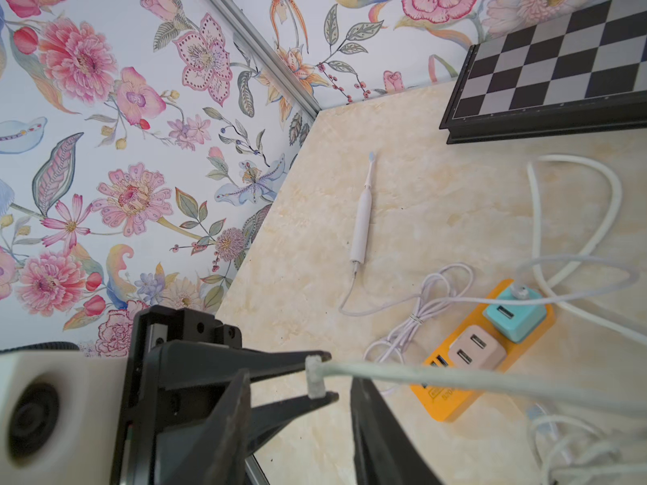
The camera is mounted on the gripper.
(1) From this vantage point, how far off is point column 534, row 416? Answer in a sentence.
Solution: From the lens, point column 534, row 416 is about 27.9cm away.
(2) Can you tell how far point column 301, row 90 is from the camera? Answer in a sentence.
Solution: The image puts point column 301, row 90 at a depth of 75.4cm.
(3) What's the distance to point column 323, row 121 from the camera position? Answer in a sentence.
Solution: In this image, the depth of point column 323, row 121 is roughly 74.2cm.
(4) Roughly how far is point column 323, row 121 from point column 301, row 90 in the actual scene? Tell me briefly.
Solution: Straight-line distance, point column 323, row 121 to point column 301, row 90: 11.0cm.
